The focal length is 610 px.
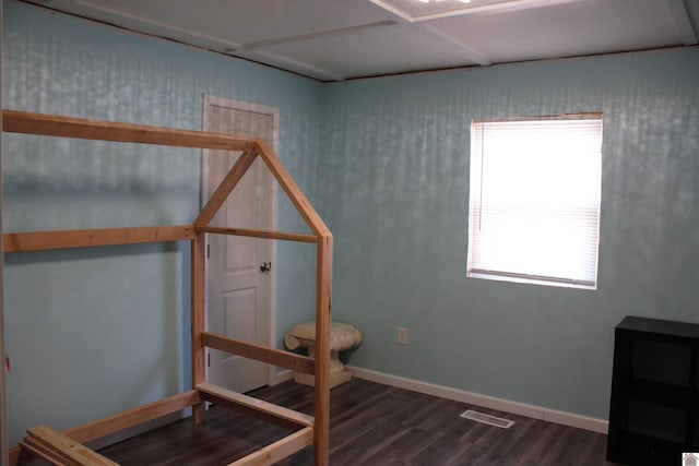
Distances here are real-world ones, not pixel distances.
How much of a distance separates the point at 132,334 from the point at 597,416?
8.89ft

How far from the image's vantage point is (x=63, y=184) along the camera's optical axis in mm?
2938

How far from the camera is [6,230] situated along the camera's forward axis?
2.74 metres

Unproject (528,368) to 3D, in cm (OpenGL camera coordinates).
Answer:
(112, -85, -381)

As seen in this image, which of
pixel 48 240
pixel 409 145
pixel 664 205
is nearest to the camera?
pixel 48 240

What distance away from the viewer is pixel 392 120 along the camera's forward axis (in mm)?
4270

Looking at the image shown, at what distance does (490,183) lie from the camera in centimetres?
397

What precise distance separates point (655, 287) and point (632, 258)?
20 centimetres

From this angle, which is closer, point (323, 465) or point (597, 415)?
point (323, 465)

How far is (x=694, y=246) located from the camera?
327 centimetres

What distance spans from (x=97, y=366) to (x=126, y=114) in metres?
1.32

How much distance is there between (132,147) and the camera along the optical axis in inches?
128

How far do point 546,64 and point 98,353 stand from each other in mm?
3018

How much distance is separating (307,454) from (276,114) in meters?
2.22

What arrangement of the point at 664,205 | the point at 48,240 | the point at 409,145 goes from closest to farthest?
the point at 48,240, the point at 664,205, the point at 409,145

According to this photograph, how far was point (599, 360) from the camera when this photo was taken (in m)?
3.57

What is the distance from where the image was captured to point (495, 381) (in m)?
3.93

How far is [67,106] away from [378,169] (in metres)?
2.12

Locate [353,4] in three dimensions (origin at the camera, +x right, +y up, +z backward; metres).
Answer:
(0.02, 0.99, -2.64)

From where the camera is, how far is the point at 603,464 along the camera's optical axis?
3.15 metres

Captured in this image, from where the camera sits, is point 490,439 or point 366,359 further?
point 366,359

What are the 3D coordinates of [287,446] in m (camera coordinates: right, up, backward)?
(-0.28, -0.98, -2.78)

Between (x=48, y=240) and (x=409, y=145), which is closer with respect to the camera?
(x=48, y=240)
